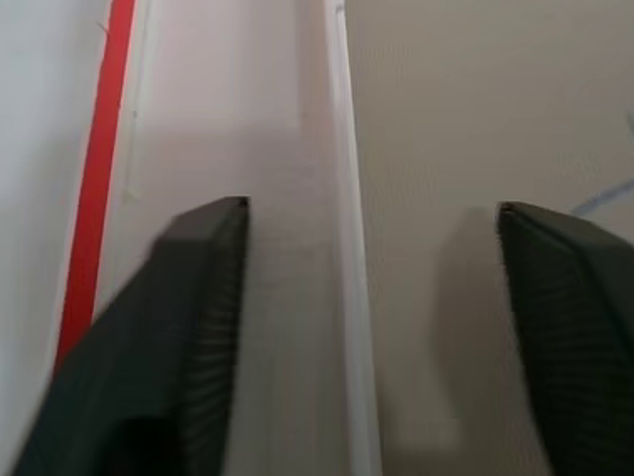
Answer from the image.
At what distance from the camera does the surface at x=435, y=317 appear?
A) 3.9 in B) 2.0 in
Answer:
A) 3.9 in
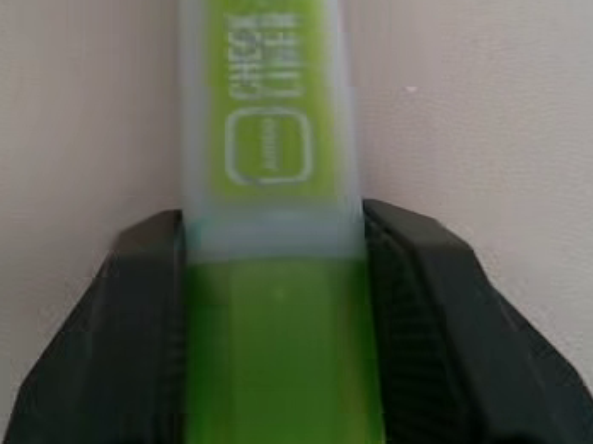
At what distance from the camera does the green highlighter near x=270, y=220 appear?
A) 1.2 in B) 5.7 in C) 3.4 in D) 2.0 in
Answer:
C) 3.4 in
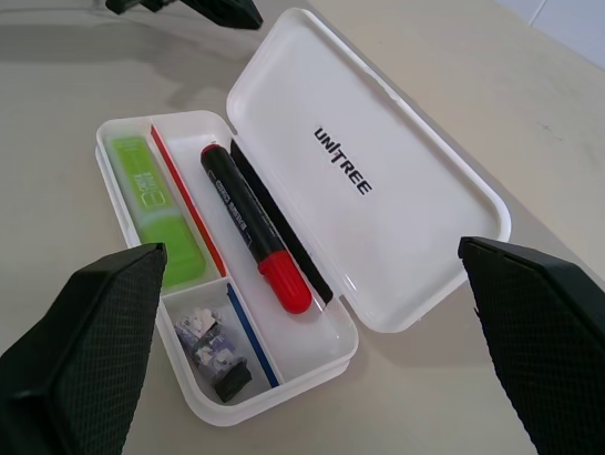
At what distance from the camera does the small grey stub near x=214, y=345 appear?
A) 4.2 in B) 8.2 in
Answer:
B) 8.2 in
